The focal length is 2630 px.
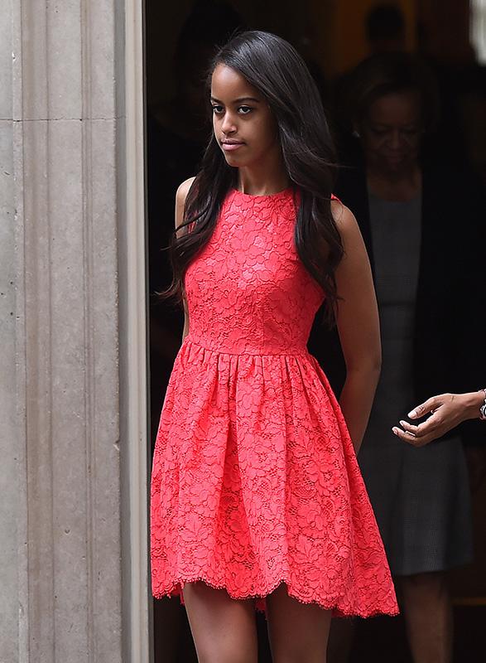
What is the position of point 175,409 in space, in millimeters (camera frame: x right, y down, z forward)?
(-158, 185, 6195)

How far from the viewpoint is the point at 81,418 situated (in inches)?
291

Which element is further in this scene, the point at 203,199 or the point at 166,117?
the point at 166,117

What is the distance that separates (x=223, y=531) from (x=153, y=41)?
2.24m

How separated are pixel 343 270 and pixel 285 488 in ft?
1.92

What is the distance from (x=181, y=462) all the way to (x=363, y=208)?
2143 mm

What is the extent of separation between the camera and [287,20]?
823 centimetres

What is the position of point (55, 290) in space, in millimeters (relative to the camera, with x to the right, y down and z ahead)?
(-524, -114, 7316)

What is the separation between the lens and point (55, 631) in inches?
296

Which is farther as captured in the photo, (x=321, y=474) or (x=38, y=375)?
(x=38, y=375)

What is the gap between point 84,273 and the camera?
730 centimetres

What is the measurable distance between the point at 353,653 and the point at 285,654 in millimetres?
2717

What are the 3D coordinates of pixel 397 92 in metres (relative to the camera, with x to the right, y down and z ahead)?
(0.47, -0.73, 7.99)

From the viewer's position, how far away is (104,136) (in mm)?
7191

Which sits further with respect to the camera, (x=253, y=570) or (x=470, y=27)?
(x=470, y=27)

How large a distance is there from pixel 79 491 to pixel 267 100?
1.85 metres

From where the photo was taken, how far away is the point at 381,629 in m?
8.87

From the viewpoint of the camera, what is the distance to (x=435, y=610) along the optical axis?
26.0ft

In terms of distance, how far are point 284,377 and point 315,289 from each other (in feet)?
0.83

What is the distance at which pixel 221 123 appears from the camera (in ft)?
19.7

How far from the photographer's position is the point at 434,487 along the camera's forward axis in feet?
26.3
